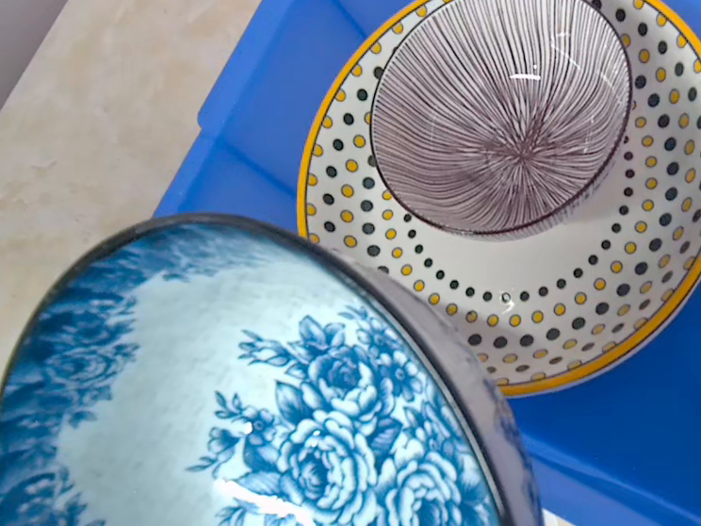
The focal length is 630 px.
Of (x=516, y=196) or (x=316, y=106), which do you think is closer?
(x=516, y=196)

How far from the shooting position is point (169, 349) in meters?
0.148

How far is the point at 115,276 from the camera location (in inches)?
5.32

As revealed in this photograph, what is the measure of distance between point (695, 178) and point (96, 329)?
0.226 m

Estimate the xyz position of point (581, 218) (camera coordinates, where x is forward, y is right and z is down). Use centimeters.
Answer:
(28.0, 10.8, -2.0)

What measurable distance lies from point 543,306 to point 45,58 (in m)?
0.500

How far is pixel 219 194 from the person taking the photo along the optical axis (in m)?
0.337

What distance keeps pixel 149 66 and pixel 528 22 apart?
1.151 feet

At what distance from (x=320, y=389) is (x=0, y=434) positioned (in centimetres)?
6.0

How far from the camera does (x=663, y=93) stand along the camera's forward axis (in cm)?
27.1

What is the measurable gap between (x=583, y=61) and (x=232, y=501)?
0.213 meters

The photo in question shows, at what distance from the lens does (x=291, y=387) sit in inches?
5.82

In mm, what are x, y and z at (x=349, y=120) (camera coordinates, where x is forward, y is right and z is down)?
(339, 2, -70)

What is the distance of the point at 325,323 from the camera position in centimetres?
13.9

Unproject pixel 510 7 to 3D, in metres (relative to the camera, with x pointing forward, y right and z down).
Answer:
(0.269, 0.071, -0.107)

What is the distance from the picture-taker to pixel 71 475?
0.505ft

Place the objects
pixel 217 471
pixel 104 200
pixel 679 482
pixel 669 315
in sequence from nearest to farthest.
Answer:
pixel 217 471 < pixel 669 315 < pixel 679 482 < pixel 104 200

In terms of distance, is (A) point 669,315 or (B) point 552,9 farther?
(B) point 552,9

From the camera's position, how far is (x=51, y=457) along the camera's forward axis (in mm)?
152

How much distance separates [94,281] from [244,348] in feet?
0.099

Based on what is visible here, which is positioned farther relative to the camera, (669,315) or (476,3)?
(476,3)

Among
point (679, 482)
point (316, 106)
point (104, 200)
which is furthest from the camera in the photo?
point (104, 200)

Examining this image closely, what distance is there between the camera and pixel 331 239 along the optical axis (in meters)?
0.320
